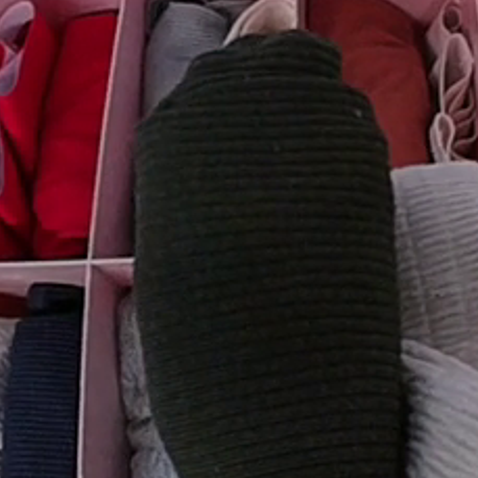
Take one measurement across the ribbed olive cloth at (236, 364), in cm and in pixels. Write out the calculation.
Physical span ≈ 3.3 cm
Opposite edges: (147, 370), (399, 354)
Span in pixels = √((399 - 147)² + (370 - 354)²) = 253 px
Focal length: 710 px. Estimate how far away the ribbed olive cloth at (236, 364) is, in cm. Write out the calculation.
Depth = focal length × physical span / span in pixels = 710 × 3.3 / 253 = 9.3 cm
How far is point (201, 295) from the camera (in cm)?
8.9
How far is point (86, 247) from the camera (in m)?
0.212
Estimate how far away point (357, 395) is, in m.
0.085
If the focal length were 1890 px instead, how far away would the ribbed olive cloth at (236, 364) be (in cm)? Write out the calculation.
Depth = focal length × physical span / span in pixels = 1890 × 3.3 / 253 = 24.7 cm
